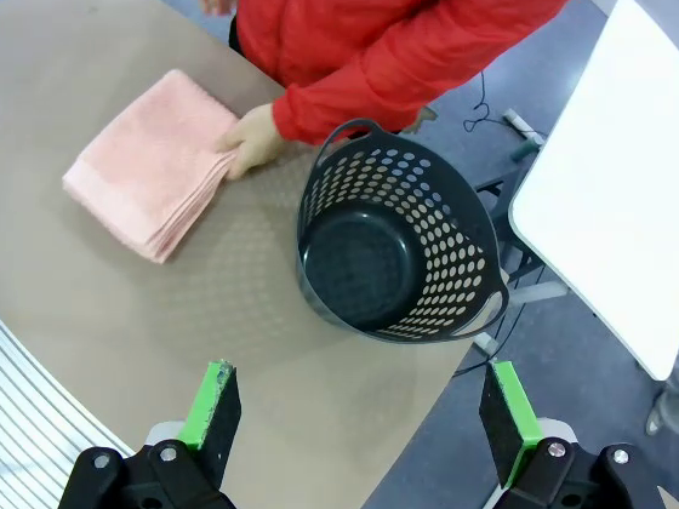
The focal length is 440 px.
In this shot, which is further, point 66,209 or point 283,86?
point 283,86

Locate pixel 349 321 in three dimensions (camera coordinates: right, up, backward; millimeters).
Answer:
(16, -102, -660)

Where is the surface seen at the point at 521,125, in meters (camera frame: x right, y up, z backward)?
(0.881, 0.628, -1.937)

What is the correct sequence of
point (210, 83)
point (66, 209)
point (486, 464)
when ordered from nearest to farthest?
1. point (66, 209)
2. point (210, 83)
3. point (486, 464)

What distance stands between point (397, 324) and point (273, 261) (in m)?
0.208

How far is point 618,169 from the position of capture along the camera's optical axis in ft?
2.941

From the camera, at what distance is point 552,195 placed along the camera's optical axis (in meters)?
0.819

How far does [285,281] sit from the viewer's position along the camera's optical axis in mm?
653

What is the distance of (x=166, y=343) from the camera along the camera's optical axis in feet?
1.945

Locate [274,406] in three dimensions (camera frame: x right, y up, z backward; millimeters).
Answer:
(-95, -222, -610)

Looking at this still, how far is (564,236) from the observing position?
80.4 centimetres

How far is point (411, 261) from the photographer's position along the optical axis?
2.274 ft

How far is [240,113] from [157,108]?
14.6cm

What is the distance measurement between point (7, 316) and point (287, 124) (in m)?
0.522

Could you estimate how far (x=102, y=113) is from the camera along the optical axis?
0.639 metres

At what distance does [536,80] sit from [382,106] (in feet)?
6.505

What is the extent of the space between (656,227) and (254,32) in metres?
1.012

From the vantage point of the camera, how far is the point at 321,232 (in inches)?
26.76

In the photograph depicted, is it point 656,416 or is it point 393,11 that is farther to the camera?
point 656,416

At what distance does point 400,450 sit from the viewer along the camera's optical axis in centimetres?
63.9

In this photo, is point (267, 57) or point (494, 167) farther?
point (494, 167)

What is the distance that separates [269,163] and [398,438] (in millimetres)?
481

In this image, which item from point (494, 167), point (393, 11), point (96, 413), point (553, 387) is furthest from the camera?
point (494, 167)
